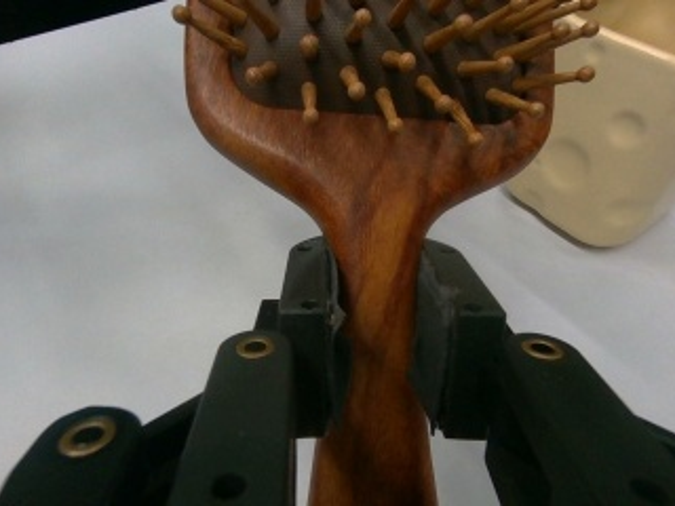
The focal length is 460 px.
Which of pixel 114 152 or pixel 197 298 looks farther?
pixel 114 152

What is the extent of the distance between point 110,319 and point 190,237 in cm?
6.5

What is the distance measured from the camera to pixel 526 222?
27.7cm

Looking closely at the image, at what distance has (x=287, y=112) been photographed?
3.30 inches

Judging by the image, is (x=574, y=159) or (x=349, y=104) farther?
(x=574, y=159)

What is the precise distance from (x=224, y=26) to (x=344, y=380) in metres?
0.068

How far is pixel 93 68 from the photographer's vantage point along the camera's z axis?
40.1cm

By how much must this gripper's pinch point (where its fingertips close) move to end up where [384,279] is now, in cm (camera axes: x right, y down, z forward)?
(0.3, -0.2, -2.9)

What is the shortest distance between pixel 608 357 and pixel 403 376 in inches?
7.20

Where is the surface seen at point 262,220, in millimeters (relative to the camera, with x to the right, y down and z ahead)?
(-46, -20, 279)

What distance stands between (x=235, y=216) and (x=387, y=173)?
211mm

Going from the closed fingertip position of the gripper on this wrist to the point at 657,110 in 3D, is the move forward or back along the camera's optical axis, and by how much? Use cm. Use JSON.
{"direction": "forward", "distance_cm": 8.1}

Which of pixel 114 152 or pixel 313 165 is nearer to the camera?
pixel 313 165

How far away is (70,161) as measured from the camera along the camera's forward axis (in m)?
0.318

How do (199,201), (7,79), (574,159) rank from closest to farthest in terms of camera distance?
(574,159) < (199,201) < (7,79)

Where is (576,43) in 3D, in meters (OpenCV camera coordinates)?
(0.107, -0.094, 0.206)

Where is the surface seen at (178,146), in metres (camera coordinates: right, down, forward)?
(-0.115, -0.077, 0.327)

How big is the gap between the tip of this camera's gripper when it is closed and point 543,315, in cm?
15.9

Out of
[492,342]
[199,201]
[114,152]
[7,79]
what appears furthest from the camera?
[7,79]

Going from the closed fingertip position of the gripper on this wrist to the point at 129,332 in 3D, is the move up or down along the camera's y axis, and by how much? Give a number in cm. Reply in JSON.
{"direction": "down", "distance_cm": 3.4}

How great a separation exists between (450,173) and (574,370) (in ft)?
0.126

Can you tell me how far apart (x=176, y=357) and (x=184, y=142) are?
174 mm

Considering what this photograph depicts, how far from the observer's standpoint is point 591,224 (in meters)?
0.245

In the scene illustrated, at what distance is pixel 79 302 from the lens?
241mm

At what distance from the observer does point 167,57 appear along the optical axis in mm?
411

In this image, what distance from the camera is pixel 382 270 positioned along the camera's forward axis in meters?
0.084

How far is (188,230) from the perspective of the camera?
27.4cm
